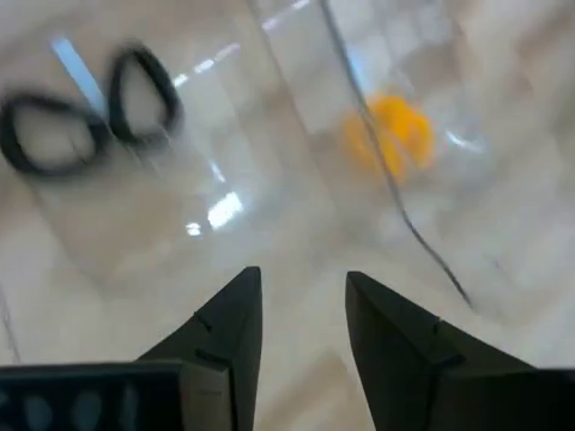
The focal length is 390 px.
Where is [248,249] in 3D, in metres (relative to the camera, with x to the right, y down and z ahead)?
(-0.026, 0.023, 0.256)

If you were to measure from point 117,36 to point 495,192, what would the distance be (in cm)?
31.4

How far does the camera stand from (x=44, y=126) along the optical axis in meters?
0.200

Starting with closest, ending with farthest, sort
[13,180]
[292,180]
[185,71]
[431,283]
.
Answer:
[13,180], [185,71], [292,180], [431,283]

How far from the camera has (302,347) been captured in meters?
0.279

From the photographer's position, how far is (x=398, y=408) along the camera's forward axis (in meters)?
0.074

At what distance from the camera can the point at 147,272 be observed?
0.232 m

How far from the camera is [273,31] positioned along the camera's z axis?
25.0 centimetres

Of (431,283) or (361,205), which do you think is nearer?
(361,205)

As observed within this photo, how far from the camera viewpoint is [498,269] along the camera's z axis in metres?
0.351

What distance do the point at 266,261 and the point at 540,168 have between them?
0.275 meters

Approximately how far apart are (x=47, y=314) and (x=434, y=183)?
0.931 feet

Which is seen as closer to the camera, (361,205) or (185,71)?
(185,71)

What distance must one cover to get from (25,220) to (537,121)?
0.405 meters

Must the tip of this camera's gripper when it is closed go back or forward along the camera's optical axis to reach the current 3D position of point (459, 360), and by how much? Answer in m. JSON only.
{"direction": "back", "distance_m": 0.048}

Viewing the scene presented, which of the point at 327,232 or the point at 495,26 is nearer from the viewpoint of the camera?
the point at 327,232

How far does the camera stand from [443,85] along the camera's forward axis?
12.13 inches

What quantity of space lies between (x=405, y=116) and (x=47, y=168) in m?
0.233

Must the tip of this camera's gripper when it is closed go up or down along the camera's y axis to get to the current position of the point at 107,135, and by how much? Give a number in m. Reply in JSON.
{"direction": "up", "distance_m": 0.064}

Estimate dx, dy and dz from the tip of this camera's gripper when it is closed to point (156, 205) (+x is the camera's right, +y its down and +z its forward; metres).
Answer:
(-0.085, -0.026, 0.121)

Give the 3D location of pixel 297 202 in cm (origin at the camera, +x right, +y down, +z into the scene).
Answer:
(0.7, -0.9, 26.7)

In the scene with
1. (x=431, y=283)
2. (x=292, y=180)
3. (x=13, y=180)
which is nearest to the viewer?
(x=13, y=180)

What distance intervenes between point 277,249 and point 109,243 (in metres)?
0.106

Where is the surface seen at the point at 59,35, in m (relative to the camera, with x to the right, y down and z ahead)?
(-0.123, -0.097, 0.203)

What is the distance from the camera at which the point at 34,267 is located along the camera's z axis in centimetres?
20.8

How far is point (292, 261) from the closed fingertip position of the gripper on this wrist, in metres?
0.161

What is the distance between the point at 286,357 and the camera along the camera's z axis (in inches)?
10.82
